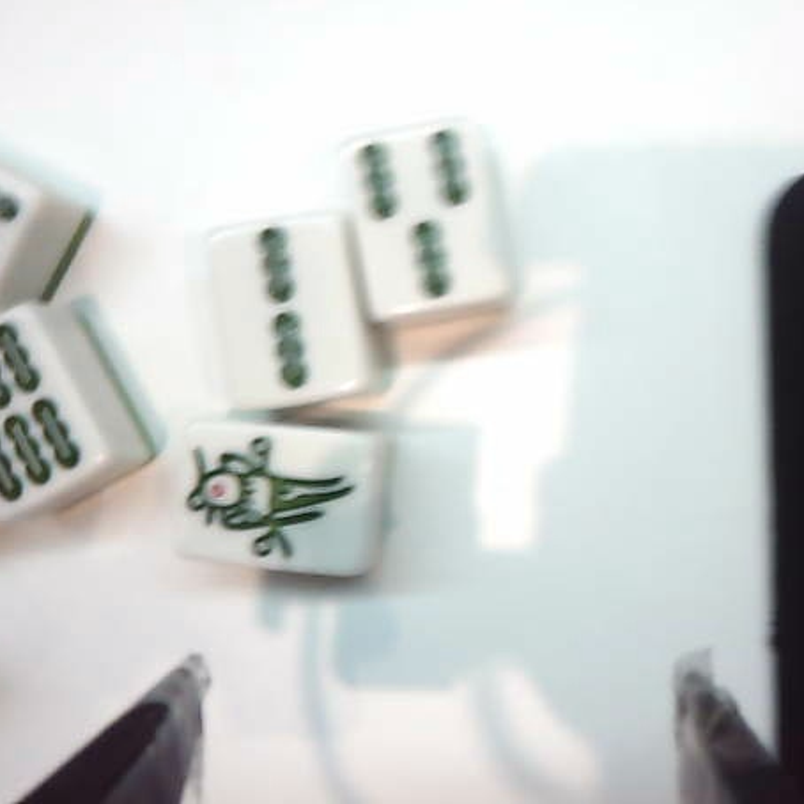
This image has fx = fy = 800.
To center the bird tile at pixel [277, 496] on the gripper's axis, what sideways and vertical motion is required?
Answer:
left 4.4 cm, then down 3.2 cm
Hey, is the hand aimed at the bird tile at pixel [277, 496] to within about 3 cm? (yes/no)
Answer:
no
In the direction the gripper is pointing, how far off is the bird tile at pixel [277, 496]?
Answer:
8.1 cm
